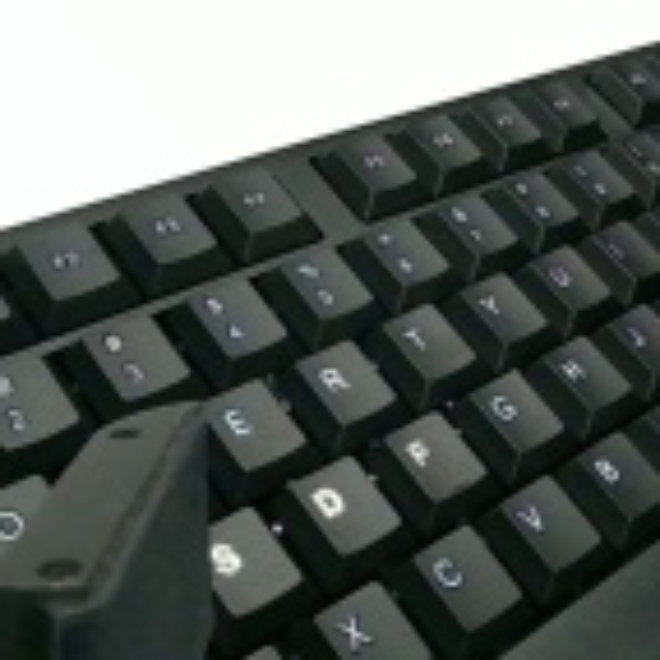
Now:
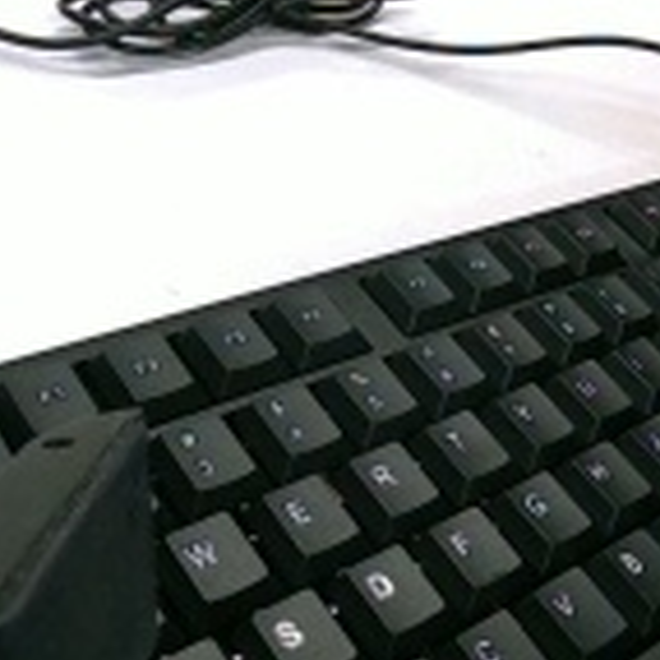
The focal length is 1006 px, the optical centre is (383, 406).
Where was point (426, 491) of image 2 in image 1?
[382, 395]
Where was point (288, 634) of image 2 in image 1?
[225, 559]
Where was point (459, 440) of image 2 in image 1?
[419, 338]
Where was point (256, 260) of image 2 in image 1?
[199, 139]
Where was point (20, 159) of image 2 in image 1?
out of view
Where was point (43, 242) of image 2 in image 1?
out of view
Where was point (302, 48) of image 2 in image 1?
out of view
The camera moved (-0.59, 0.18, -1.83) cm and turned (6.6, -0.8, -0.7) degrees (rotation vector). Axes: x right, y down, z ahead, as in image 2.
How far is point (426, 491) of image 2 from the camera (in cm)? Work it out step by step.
Match in image 1: (382, 395)
Lens distortion: small
Corrected for the turn = (382, 395) rotated by (-6.6, 0.8, 0.7) degrees = (396, 511)
Shift in x = 396 - 426 = -30 px
Pixels from centre = 396 - 383 = 13 px
Depth = (focal length · move right - pixels from centre · move ahead) / shift = (1006 · (-0.59) - 13 · (-1.83)) / (-30) = (-593.54 - (-23.79)) / (-30) = -569.75 / (-30) = 19.0 cm
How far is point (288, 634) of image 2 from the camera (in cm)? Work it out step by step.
Match in image 1: (225, 559)
Lens distortion: small
Corrected for the turn = (225, 559) rotated by (-6.6, 0.8, 0.7) degrees = (233, 678)
Shift in x = 233 - 288 = -55 px
Pixels from centre = 233 - 383 = -150 px
Depth = (focal length · move right - pixels from centre · move ahead) / shift = (1006 · (-0.59) - (-150) · (-1.83)) / (-55) = (-593.54 - 274.5) / (-55) = -868.04 / (-55) = 15.8 cm
